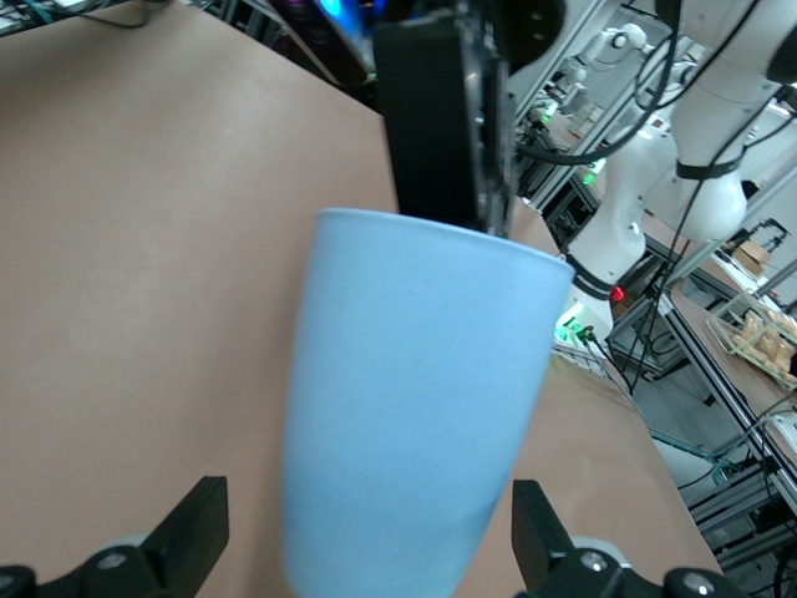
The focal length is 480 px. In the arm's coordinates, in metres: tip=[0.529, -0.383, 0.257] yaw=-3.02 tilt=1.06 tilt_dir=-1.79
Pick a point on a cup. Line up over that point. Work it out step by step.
Cup: pixel (411, 424)
Going straight down, the gripper lands at: (372, 487)
Error right in the image ≈ -0.006 m (as if seen from straight overhead; perspective puts the point's pixel right of the landing spot)
Error up in the image ≈ -0.002 m
Image right, in the arm's axes = (cos(yaw), sin(yaw)) = (cos(-3.02), sin(-3.02)) = (-0.993, -0.121)
Image up, in the arm's axes = (-sin(yaw), cos(yaw)) = (0.121, -0.993)
Move = error right · image right + error up · image up = -0.006 · (-0.993, -0.121) + (-0.002) · (0.121, -0.993) = (0.006, 0.003) m
New position = tip + move = (0.529, -0.383) + (0.006, 0.003) = (0.535, -0.380) m
Length of the move = √(0.006² + 0.003²) = 0.007 m
Lined up before moving (within 0.02 m)? 0.007 < 0.02, so yes
